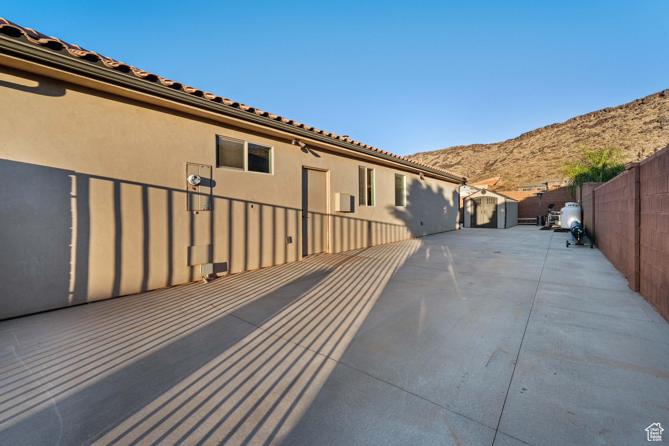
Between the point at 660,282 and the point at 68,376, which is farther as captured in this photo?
the point at 660,282

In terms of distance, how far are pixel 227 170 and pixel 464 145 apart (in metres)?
55.4

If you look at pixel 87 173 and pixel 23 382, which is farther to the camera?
pixel 87 173

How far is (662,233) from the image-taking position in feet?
8.71

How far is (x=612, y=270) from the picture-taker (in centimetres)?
474

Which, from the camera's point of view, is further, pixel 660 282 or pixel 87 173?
pixel 87 173

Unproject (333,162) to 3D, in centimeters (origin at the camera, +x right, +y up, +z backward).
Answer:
(-3, 159, -705)

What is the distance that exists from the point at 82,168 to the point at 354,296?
390cm

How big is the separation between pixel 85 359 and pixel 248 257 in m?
3.00

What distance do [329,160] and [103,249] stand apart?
4.88 meters

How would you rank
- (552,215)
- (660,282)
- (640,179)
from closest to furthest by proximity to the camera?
(660,282)
(640,179)
(552,215)

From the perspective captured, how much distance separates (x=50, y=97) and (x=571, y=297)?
6.95 meters

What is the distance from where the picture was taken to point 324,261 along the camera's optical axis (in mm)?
6000

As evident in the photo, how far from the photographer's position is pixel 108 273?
3635 mm

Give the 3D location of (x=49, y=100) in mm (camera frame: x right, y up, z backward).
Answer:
(-3444, 1483, -3256)

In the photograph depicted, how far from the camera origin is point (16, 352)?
2.30 m

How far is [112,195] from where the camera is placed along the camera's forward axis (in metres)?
3.64

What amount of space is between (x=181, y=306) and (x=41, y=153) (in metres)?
2.45

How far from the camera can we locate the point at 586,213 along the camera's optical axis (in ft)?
29.9

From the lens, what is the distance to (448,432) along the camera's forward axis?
1409 millimetres

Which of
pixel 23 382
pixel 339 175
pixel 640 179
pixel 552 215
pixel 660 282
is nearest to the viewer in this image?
pixel 23 382

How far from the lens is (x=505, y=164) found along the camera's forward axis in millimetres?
38219

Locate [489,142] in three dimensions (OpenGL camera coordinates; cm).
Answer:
(2798, 1450, -4869)
